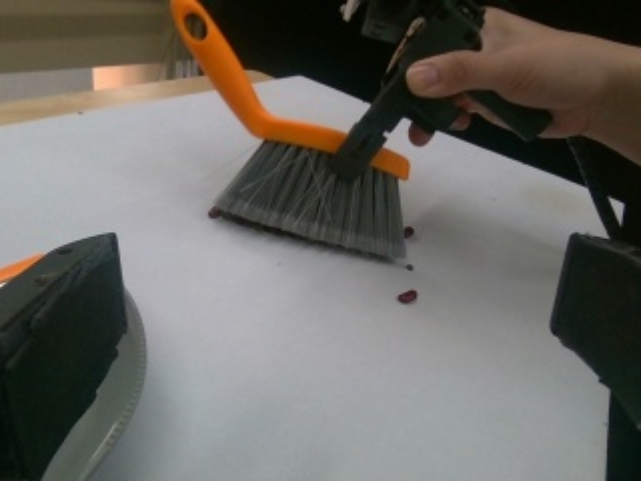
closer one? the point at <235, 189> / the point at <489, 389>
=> the point at <489, 389>
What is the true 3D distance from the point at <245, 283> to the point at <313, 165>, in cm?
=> 9.8 cm
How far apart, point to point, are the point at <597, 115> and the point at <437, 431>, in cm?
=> 22.7 cm
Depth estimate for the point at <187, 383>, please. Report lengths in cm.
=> 20.6 cm
